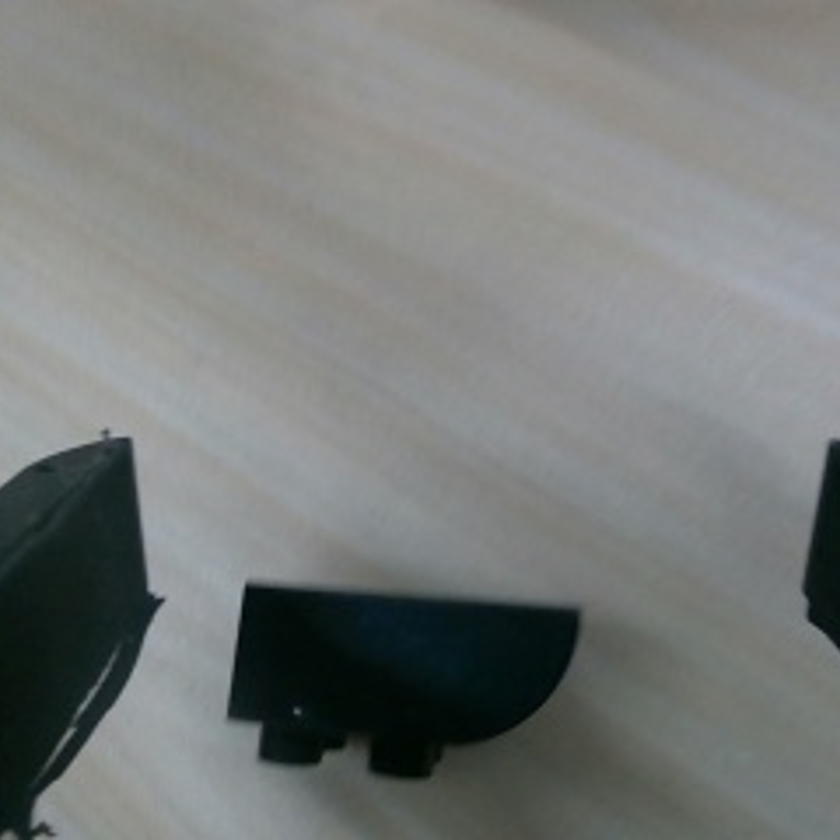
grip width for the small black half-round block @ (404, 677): 3cm.
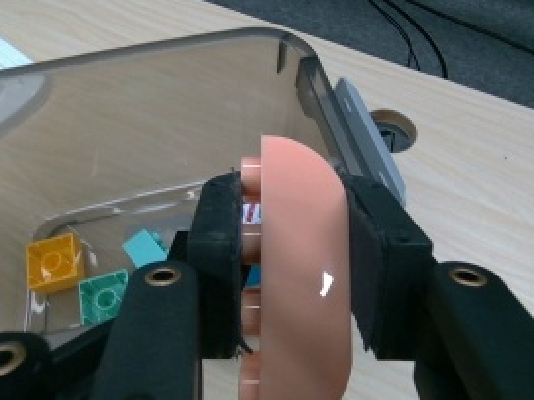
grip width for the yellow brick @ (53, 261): 4cm.
